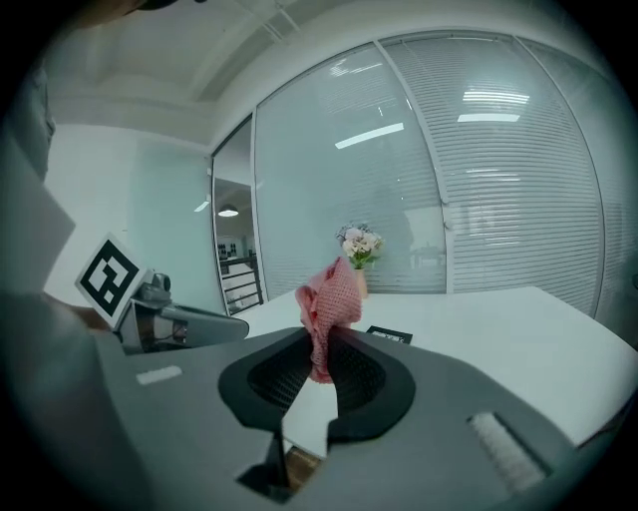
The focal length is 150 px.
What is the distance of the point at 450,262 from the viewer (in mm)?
476

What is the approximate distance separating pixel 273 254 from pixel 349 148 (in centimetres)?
75.9

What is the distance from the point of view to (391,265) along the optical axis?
24.13 inches

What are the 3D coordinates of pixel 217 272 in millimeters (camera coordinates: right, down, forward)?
(-1165, 236, 1516)

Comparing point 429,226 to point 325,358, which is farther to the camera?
point 429,226

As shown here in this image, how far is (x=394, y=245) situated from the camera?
59.8 centimetres

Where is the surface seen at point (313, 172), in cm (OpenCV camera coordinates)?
(-3.5, -43.2, 75.5)

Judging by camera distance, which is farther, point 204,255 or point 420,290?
point 204,255

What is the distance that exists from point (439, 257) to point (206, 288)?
1.96 metres

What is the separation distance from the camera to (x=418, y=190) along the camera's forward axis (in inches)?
20.49

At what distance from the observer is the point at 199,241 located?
138.4 centimetres

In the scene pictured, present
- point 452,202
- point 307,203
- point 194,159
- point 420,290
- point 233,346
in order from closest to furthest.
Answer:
point 233,346 < point 452,202 < point 420,290 < point 307,203 < point 194,159

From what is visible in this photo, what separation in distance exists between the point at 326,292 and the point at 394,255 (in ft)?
1.92

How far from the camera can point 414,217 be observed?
0.54 metres

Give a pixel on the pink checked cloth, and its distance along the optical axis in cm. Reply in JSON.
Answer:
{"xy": [329, 298], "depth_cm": 10.3}

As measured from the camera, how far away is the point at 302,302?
0.11 m

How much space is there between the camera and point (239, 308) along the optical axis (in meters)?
1.82

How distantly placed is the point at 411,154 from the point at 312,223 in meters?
0.57
